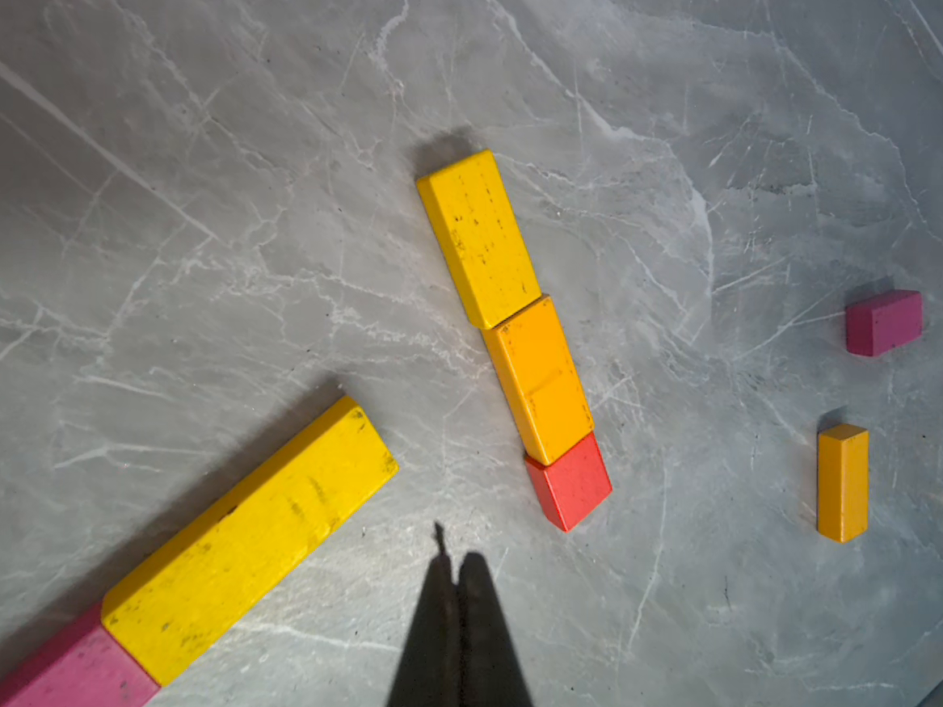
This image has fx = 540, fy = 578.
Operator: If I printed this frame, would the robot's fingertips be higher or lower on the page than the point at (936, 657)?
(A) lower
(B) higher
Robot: B
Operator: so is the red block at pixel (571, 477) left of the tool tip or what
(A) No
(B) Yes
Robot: A
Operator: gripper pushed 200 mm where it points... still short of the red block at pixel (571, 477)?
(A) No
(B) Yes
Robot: A
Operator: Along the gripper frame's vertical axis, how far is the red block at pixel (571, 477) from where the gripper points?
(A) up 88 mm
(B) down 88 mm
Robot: B
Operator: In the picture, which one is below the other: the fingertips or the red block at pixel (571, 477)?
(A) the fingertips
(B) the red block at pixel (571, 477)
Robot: A
